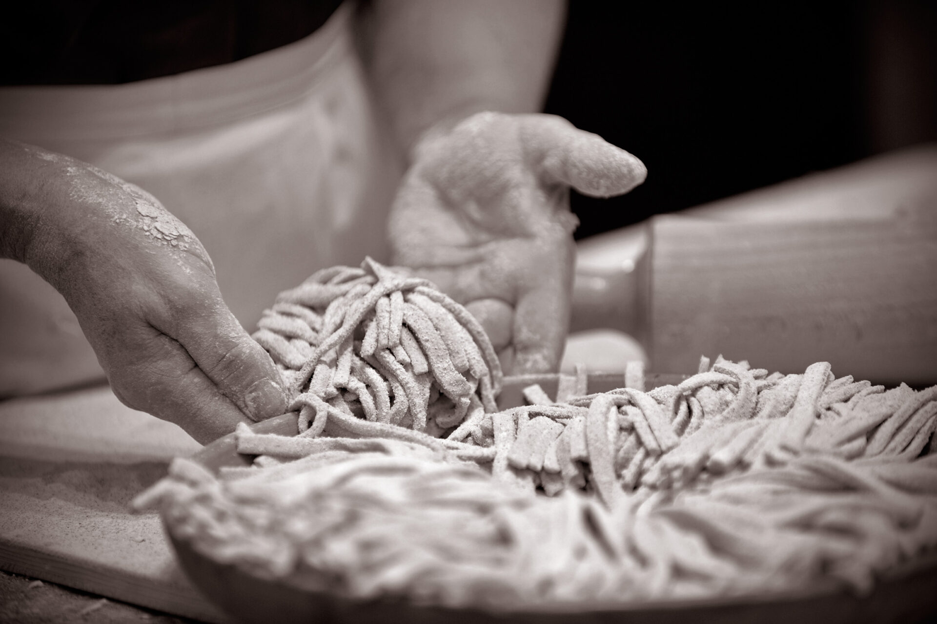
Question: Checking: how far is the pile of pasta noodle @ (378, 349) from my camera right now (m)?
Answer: Estimated at 0.506 m.

